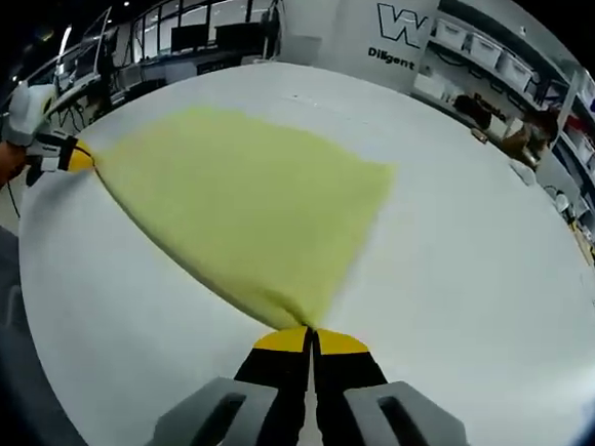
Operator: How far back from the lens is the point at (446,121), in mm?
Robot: 579 mm
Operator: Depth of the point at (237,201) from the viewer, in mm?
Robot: 179 mm
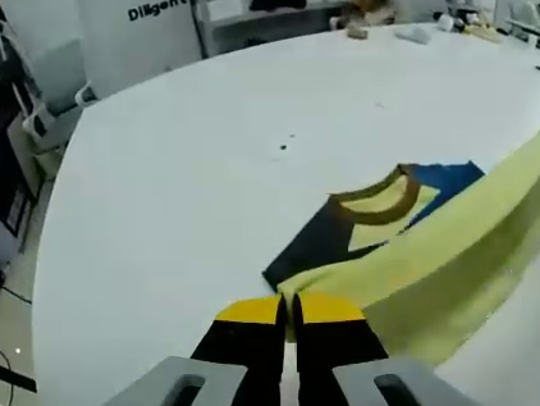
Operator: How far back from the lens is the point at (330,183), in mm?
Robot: 366 mm
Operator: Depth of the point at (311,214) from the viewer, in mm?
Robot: 336 mm
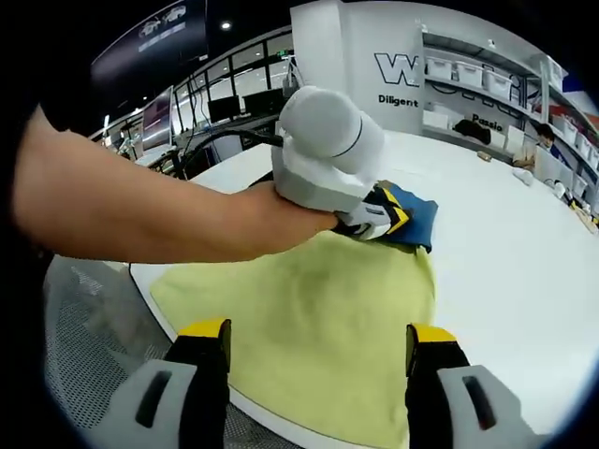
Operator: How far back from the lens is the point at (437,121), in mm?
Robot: 1412 mm
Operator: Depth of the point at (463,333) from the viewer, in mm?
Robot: 144 mm
